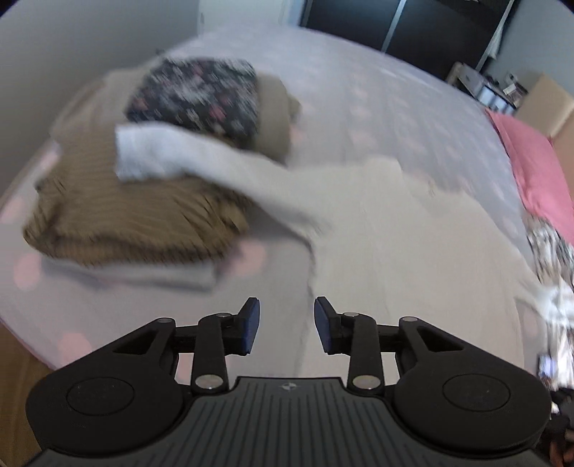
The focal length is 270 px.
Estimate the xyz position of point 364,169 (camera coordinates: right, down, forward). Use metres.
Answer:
(0.156, -0.146, 0.517)

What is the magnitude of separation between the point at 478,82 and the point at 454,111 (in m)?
1.088

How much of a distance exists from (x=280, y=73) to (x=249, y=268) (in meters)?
0.605

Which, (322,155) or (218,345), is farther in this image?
(322,155)

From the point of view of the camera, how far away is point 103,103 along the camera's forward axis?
395 mm

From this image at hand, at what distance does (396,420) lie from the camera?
0.048 meters

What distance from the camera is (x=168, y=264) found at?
314 mm

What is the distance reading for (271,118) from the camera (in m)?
0.436

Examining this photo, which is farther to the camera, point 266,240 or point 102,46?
point 102,46

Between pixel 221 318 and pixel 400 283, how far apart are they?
1.181ft

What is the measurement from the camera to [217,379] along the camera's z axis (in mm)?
64

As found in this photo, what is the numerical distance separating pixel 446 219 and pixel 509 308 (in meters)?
0.258

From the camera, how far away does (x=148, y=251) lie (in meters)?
0.293

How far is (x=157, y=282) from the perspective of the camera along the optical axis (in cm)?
32.5

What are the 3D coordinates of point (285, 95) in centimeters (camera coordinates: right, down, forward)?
(-0.5, -28.4, 47.1)

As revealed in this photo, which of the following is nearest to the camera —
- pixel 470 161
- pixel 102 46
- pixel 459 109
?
pixel 470 161

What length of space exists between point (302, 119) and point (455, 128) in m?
0.640

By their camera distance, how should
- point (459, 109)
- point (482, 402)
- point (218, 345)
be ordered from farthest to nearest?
point (459, 109)
point (218, 345)
point (482, 402)

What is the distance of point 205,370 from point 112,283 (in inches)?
12.80

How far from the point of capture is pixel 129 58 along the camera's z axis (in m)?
1.376

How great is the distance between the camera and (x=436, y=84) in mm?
1006

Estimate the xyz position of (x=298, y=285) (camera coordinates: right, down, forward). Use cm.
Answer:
(1.5, 6.0, 36.6)

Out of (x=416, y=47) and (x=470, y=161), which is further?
(x=416, y=47)
